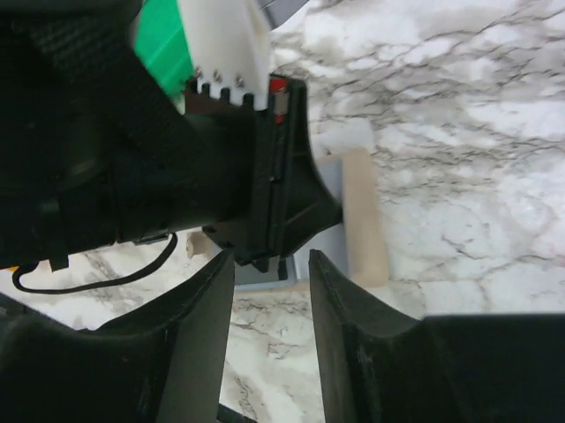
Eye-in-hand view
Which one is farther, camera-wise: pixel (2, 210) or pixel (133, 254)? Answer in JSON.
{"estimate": "pixel (133, 254)"}
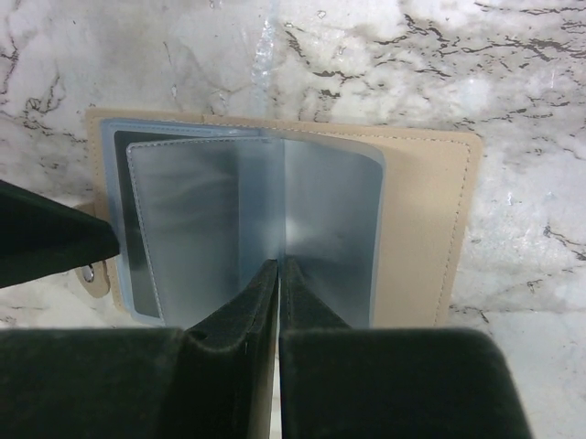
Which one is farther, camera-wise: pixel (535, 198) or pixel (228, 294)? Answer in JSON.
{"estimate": "pixel (228, 294)"}
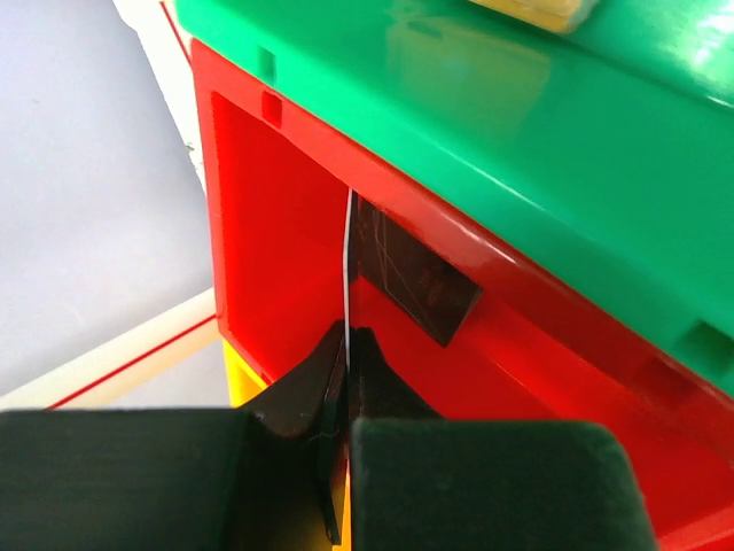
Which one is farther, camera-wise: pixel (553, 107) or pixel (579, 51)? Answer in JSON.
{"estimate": "pixel (579, 51)"}
